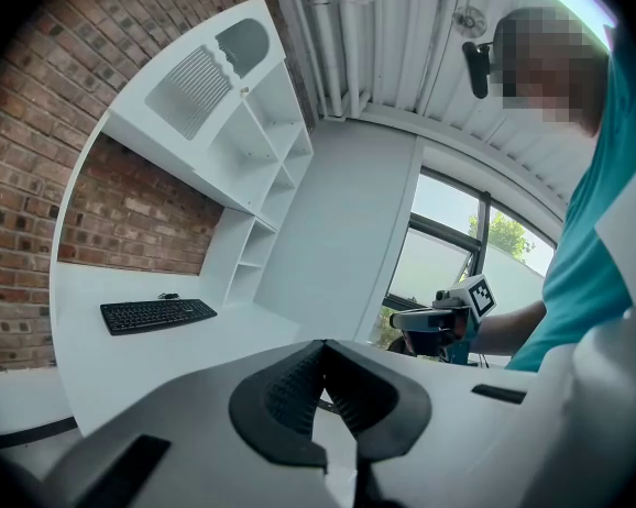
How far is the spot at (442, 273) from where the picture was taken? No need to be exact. Its depth is about 1.42 m.
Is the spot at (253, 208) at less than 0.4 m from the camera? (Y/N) N
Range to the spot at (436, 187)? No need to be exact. 1.54 m from the camera.
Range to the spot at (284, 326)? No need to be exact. Depth: 0.87 m.
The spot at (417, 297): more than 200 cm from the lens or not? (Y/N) N
